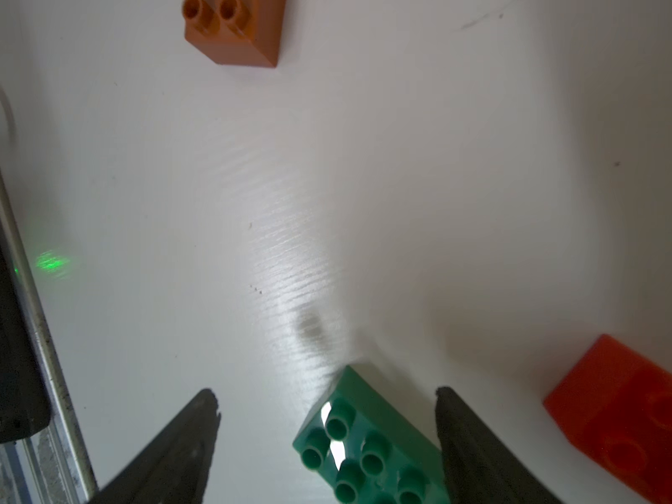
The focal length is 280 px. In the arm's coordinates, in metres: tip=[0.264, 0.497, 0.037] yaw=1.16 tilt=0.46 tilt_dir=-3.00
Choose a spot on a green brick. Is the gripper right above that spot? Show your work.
Green brick: at (366, 439)
Going straight down, the gripper lands at: (330, 388)
Offset right in the image ≈ 0.014 m
Offset up in the image ≈ -0.015 m
Image right, in the arm's axes = (cos(yaw), sin(yaw)) = (cos(1.16), sin(1.16)) = (0.399, 0.917)
Image up, in the arm's axes = (-sin(yaw), cos(yaw)) = (-0.917, 0.399)
Move = offset right × image right + offset up × image up = 0.014 × (0.399, 0.917) + (-0.015) × (-0.917, 0.399) = (0.019, 0.007) m
Goal = tip + move = (0.264, 0.497) + (0.019, 0.007) = (0.283, 0.504) m
Length of the move = √(0.019² + 0.007²) = 0.02025 m
Lined up (within 0.02 m)? 0.02025 ≥ 0.02, so no
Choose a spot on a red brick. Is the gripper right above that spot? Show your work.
Red brick: at (631, 414)
Going straight down, the gripper lands at: (330, 388)
Offset right in the image ≈ 0.088 m
Offset up in the image ≈ 0.009 m (as if seen from straight overhead; perspective puts the point's pixel below the landing spot)
Image right, in the arm's axes = (cos(yaw), sin(yaw)) = (cos(1.16), sin(1.16)) = (0.399, 0.917)
Image up, in the arm's axes = (-sin(yaw), cos(yaw)) = (-0.917, 0.399)
Move = offset right × image right + offset up × image up = 0.088 × (0.399, 0.917) + 0.009 × (-0.917, 0.399) = (0.027, 0.084) m
Goal = tip + move = (0.264, 0.497) + (0.027, 0.084) = (0.291, 0.581) m
Length of the move = √(0.027² + 0.084²) = 0.088 m
Lined up (within 0.02 m)? 0.088 ≥ 0.02, so no
